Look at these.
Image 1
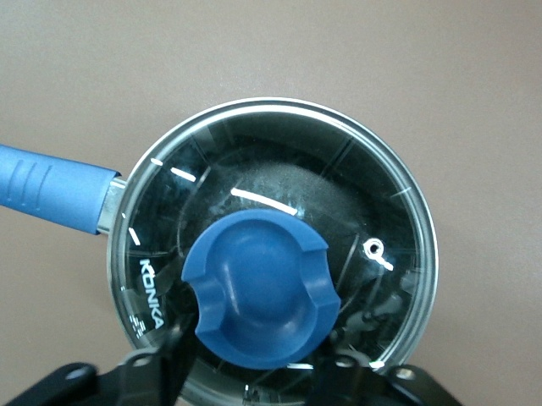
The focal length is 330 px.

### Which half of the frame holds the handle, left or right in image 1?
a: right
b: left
b

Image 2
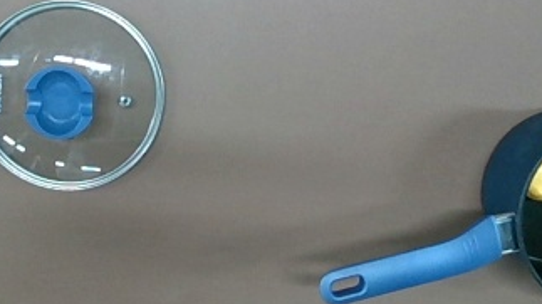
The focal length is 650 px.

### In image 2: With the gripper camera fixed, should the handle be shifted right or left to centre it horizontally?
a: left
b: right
a

